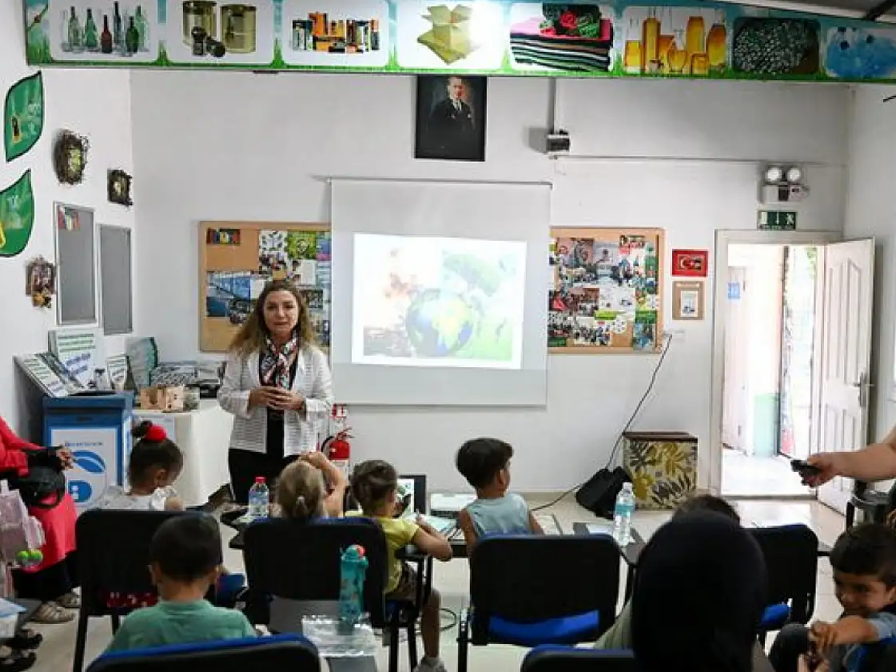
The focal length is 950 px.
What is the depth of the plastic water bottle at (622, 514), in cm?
369.9
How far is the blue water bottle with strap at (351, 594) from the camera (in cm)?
279.5
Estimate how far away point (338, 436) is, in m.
4.668
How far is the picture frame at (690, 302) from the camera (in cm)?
696.9
